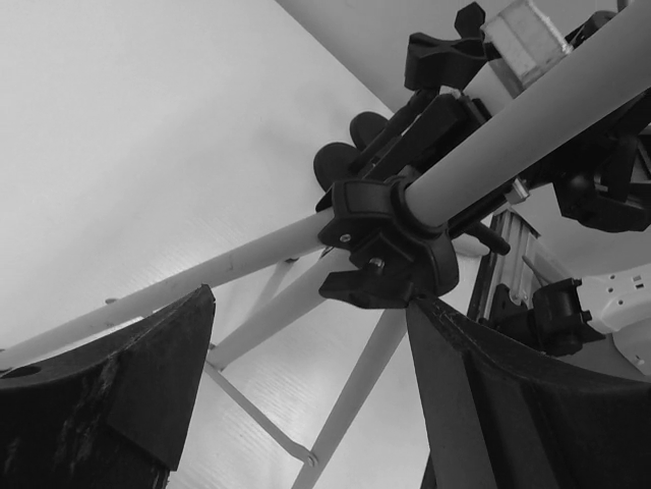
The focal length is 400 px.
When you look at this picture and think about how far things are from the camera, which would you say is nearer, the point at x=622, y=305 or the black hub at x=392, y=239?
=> The black hub at x=392, y=239
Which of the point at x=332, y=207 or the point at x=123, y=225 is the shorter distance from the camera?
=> The point at x=332, y=207
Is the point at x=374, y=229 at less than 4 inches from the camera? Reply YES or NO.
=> NO
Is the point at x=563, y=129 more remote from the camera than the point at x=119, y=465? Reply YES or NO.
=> YES
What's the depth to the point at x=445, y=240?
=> 6.0 inches
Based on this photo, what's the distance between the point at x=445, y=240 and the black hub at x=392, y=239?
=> 0.9 inches
